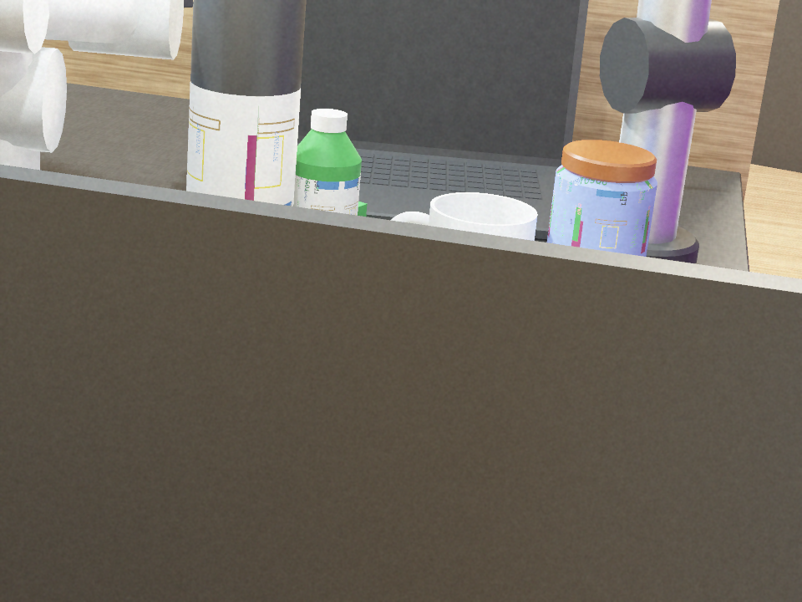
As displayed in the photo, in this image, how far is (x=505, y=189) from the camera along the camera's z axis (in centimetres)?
146.3

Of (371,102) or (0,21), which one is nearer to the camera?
(0,21)

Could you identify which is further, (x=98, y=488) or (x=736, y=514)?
(x=98, y=488)

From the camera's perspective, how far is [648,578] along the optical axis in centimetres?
70.9

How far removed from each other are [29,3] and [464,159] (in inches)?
26.49

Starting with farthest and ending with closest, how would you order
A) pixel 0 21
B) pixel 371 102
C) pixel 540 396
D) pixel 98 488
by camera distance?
pixel 371 102
pixel 0 21
pixel 98 488
pixel 540 396

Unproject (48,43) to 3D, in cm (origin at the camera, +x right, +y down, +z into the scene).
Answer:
(-43.1, -31.4, 178.8)

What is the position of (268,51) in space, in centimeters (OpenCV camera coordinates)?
(-10.2, -19.1, 112.3)

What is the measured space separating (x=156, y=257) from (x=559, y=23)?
2.992ft

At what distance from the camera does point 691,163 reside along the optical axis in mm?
1686

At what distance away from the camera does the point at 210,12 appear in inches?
43.96

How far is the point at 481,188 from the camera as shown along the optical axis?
1461mm

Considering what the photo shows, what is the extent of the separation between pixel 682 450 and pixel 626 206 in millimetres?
445

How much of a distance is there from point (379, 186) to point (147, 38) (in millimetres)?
354

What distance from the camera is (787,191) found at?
4.298 meters

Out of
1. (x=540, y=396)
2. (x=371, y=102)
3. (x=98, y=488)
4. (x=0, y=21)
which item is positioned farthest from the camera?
(x=371, y=102)

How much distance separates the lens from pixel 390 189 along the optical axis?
1.431 meters

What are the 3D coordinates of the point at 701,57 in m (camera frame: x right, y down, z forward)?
(0.248, -0.201, 1.207)

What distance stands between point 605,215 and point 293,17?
283 millimetres

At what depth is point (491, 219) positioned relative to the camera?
1.193m

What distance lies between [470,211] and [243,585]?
50.8 cm

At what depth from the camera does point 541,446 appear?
697 millimetres
